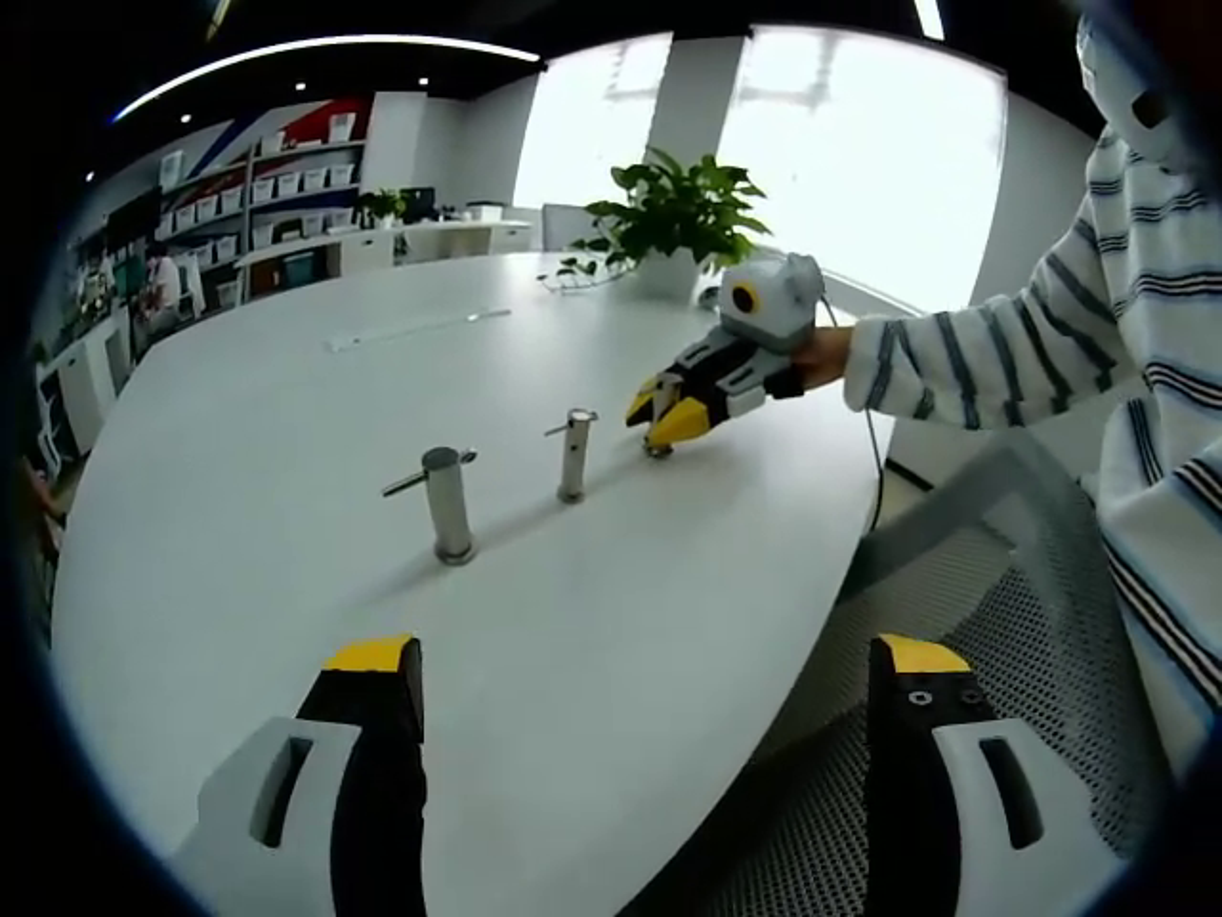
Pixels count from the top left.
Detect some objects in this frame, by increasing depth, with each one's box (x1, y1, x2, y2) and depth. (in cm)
1. green potted plant: [556, 147, 769, 300], 74.1 cm
2. green potted plant: [357, 189, 405, 229], 214.6 cm

